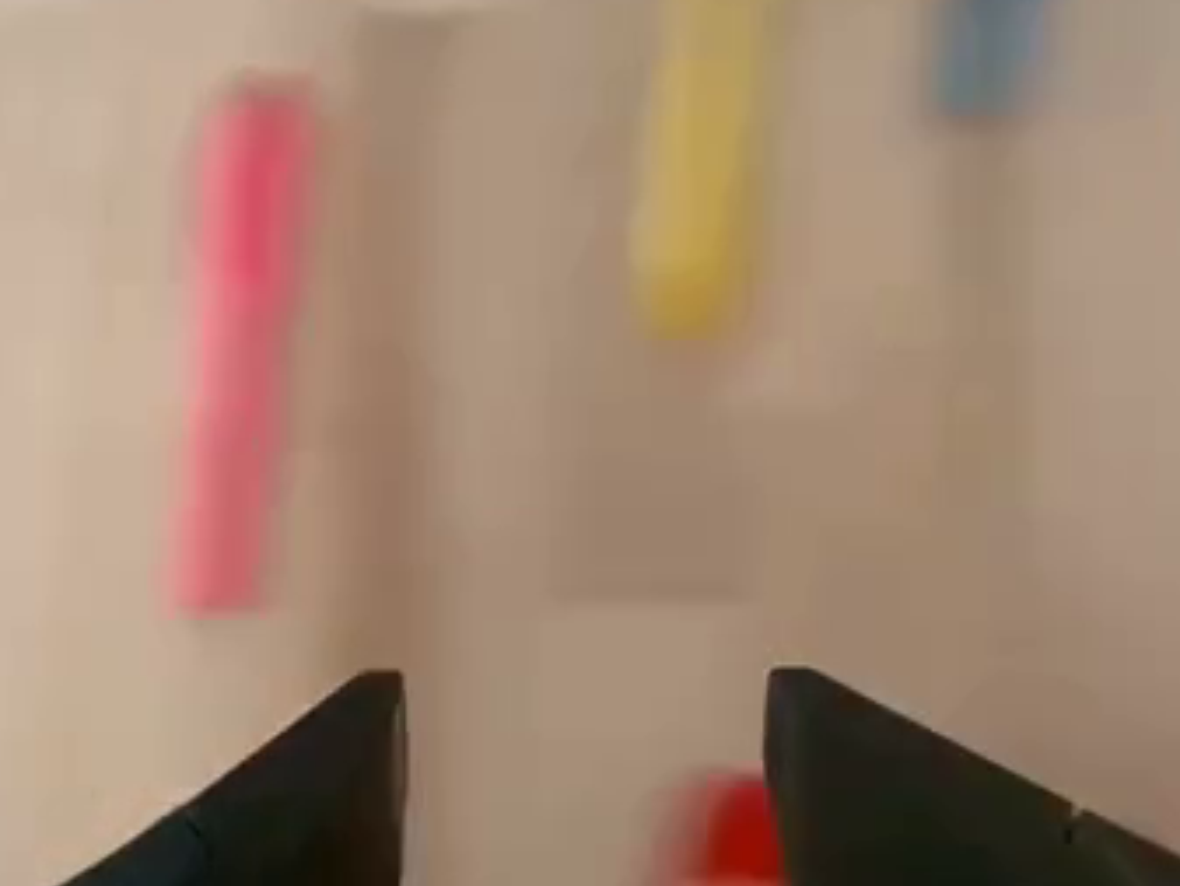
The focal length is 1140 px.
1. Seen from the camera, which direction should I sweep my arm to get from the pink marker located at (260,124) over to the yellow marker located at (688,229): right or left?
right
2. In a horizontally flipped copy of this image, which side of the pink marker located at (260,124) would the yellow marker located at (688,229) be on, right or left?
left
